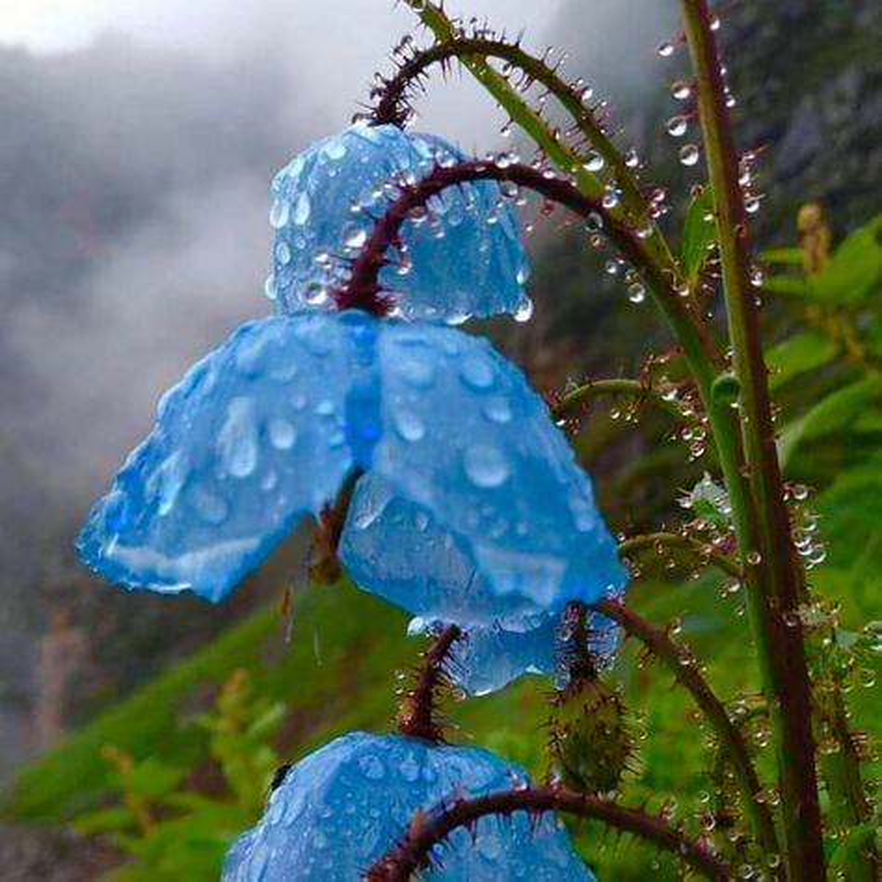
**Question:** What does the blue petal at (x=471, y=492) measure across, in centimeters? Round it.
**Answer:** 3

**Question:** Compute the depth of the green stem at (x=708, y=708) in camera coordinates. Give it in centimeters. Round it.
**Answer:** 27

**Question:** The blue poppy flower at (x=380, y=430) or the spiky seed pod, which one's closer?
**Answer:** blue poppy flower

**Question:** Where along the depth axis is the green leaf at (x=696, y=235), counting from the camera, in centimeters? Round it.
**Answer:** 29

